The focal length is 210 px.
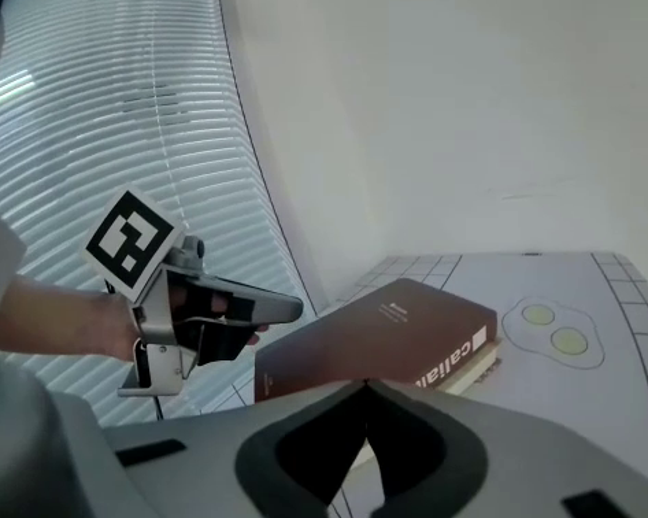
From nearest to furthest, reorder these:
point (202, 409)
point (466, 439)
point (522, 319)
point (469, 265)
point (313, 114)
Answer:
point (466, 439), point (522, 319), point (202, 409), point (469, 265), point (313, 114)

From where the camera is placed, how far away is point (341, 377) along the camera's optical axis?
0.162m

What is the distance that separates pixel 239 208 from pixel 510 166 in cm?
54.8

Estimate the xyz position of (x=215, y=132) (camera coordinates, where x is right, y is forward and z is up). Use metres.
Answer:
(-0.217, 0.369, 0.246)

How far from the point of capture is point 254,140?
38.3cm

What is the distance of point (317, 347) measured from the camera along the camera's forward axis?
0.214m

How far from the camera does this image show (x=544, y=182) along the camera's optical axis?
25.8 cm

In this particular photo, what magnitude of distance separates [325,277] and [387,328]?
274 mm

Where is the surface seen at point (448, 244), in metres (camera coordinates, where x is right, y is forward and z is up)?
(0.313, 0.466, 0.043)

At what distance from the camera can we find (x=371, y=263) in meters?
0.579

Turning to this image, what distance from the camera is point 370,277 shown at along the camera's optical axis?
529 mm

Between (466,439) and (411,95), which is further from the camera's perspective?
(411,95)

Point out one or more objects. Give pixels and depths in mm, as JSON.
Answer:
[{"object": "red book", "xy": [381, 332], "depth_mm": 202}]

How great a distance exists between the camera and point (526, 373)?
0.416 ft

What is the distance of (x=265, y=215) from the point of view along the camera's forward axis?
43.2 cm

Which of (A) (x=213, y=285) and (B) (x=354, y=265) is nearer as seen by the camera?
(A) (x=213, y=285)

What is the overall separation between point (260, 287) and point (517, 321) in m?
0.442

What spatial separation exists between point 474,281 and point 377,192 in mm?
363
